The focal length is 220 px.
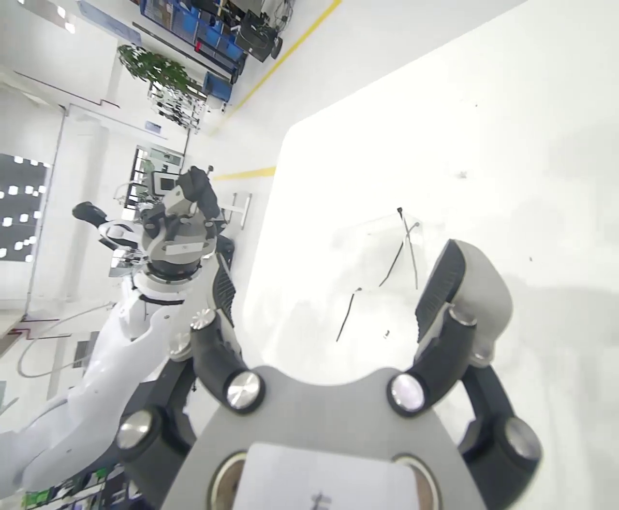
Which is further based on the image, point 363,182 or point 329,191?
point 329,191

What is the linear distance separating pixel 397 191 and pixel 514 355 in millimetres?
212

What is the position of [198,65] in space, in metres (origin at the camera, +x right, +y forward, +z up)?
(-2.705, 4.485, 3.608)

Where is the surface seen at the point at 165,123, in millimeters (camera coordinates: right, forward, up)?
(-4509, 5982, 3192)

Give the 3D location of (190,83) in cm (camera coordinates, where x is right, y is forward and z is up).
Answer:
(-306.1, 479.1, 345.7)

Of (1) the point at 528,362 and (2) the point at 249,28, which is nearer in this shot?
(1) the point at 528,362

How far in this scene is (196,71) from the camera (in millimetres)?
4621

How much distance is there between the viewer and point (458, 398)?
0.204 m

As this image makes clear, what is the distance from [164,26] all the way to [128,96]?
2786 mm

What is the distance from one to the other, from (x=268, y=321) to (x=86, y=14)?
6365 millimetres

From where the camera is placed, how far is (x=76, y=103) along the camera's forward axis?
507.4 cm

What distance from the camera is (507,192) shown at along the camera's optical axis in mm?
206

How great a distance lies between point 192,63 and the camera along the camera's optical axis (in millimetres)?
4432

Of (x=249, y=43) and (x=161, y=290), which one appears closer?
(x=161, y=290)

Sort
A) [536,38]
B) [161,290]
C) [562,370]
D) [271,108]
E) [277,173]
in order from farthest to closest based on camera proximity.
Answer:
[271,108] → [277,173] → [161,290] → [536,38] → [562,370]

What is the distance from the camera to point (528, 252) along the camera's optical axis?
18.7 cm

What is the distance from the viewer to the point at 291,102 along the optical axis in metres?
2.365

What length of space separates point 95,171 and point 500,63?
798.6 centimetres

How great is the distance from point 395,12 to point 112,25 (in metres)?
5.328

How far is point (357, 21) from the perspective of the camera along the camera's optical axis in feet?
5.462

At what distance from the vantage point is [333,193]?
0.406 meters

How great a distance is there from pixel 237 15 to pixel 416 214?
4219mm

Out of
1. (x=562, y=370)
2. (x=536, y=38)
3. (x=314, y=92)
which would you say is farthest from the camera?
(x=314, y=92)
